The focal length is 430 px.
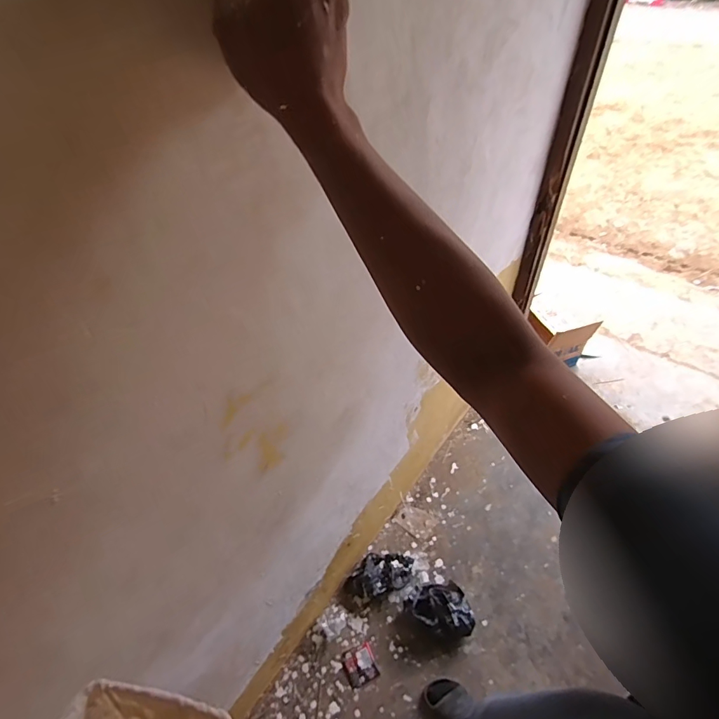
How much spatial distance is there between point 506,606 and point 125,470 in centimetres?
124.7

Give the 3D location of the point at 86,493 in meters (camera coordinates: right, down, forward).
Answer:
(-0.272, 0.133, 0.424)

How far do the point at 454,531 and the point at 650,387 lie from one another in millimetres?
1143

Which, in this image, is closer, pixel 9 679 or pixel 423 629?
pixel 9 679

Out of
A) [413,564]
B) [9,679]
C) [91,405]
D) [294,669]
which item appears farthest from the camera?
[413,564]

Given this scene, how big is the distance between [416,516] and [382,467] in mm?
416

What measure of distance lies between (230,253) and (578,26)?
0.944 m

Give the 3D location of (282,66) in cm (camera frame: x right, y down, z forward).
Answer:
(-4.8, -18.6, 27.0)

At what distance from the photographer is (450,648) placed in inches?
47.60

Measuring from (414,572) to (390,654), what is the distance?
239 millimetres

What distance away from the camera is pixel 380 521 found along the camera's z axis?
1.382 m

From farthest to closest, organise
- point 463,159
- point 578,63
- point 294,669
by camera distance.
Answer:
point 294,669 > point 578,63 > point 463,159

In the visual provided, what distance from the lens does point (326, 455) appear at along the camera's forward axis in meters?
0.853

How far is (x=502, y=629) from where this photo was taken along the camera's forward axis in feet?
4.128

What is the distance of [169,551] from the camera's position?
1.897 feet

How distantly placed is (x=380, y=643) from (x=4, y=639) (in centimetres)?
108.1

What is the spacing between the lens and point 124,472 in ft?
1.476

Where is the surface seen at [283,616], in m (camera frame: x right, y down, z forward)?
(-0.190, 0.644, 1.067)

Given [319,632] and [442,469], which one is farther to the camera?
[442,469]

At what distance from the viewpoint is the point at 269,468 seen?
0.690 meters

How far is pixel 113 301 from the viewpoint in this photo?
0.370m

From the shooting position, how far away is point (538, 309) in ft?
6.163

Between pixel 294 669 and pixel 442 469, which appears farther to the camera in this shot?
pixel 442 469
